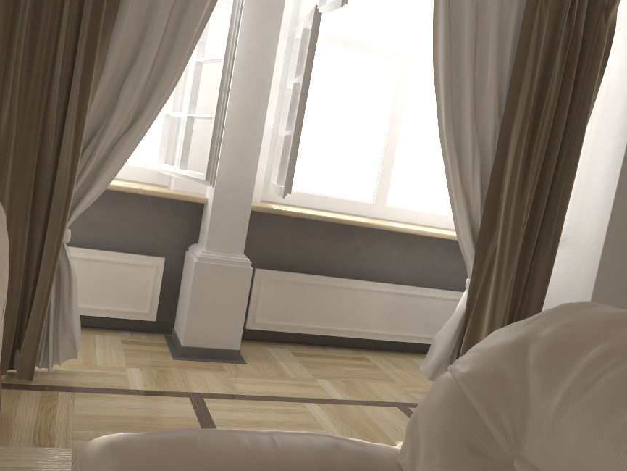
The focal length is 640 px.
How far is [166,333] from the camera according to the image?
355cm

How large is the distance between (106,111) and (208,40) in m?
0.96

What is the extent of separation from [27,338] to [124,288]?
831 millimetres

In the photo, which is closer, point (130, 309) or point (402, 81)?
point (130, 309)

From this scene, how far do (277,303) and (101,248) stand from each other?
3.34 ft

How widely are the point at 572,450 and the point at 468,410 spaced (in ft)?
0.62

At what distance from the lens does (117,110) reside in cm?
261

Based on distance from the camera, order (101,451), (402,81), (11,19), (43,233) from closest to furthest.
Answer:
1. (101,451)
2. (11,19)
3. (43,233)
4. (402,81)

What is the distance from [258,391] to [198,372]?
0.33 metres

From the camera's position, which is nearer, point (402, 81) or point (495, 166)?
point (495, 166)

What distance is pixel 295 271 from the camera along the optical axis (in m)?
3.79

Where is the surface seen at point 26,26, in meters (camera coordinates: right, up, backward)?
(-1.09, 0.80, -2.42)

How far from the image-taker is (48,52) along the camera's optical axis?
247cm

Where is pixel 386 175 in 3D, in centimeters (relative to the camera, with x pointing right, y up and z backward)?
(46, 37, -401)

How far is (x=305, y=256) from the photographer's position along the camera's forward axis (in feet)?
12.4

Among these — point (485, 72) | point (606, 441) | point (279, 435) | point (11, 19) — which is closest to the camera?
point (606, 441)

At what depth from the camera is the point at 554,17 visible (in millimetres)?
3195

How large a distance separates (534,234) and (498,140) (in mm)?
546

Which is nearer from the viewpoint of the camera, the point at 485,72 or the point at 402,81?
the point at 485,72

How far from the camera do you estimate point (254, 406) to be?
2.75 m

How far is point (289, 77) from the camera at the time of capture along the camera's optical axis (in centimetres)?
366

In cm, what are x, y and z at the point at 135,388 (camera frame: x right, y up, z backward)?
(-76, -65, -271)

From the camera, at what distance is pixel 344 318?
382 centimetres
